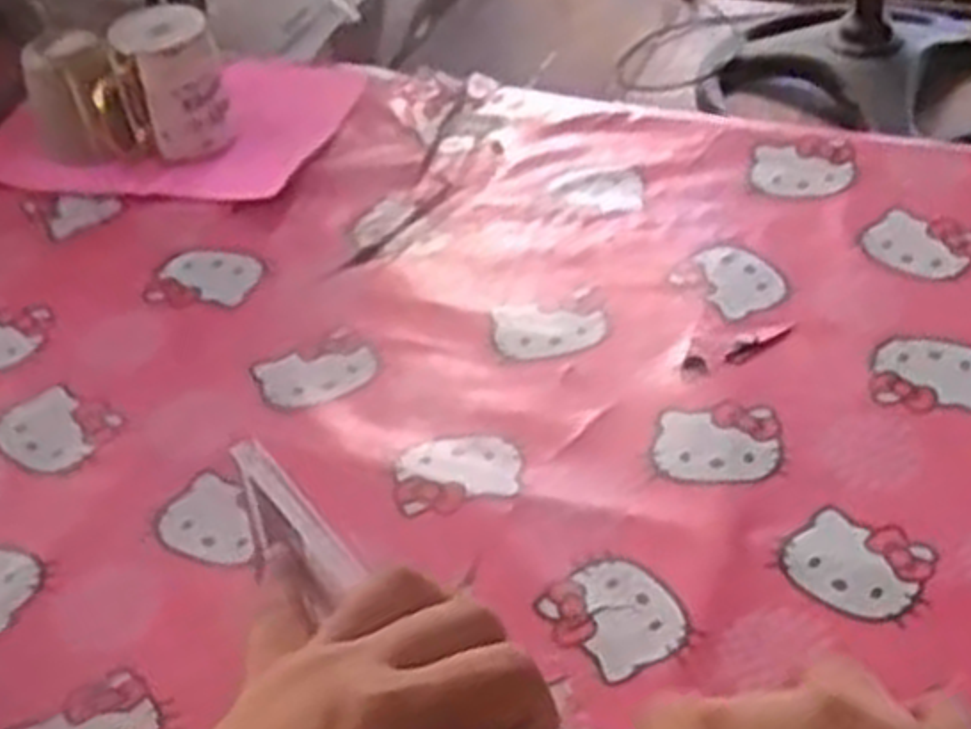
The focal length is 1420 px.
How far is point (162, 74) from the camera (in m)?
1.10
